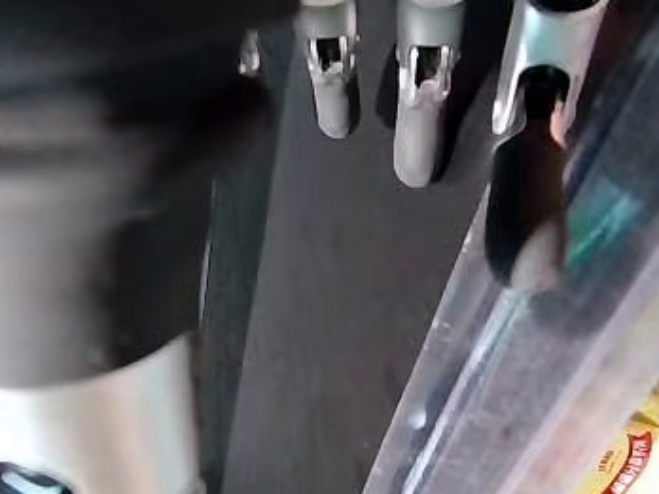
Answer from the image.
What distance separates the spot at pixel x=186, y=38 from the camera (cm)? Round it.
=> About 5 centimetres
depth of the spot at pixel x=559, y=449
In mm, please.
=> About 153 millimetres
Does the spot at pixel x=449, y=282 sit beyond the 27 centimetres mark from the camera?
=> No
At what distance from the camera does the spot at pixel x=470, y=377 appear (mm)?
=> About 159 millimetres
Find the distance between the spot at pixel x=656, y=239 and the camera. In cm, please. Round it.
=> About 12 centimetres
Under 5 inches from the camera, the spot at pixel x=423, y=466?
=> No
